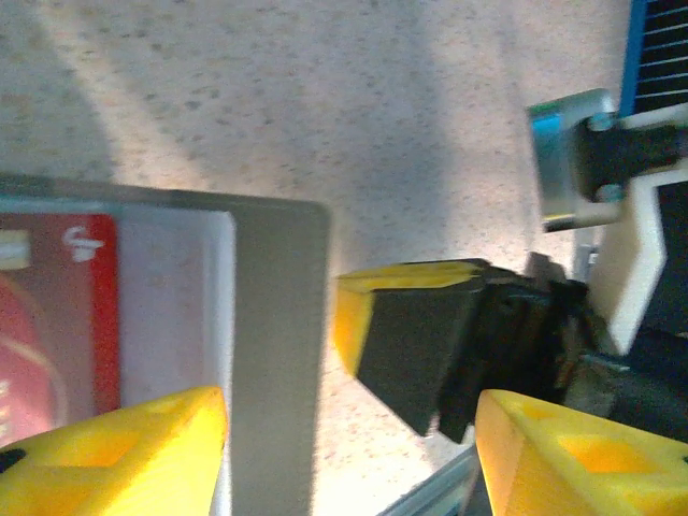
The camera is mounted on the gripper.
Query: Which one's further back, point 531,217 or point 215,162?
Result: point 531,217
Query: Quick check: how far is point 148,270 from point 399,145? Give it in meters.
Result: 0.146 metres
Query: What depth would a depth sensor at the camera report for point 420,58? Give it in meters.
Result: 0.231 metres
Query: Could you work out the distance between point 174,259 and point 531,217? Give it in meters.
Result: 0.298 metres
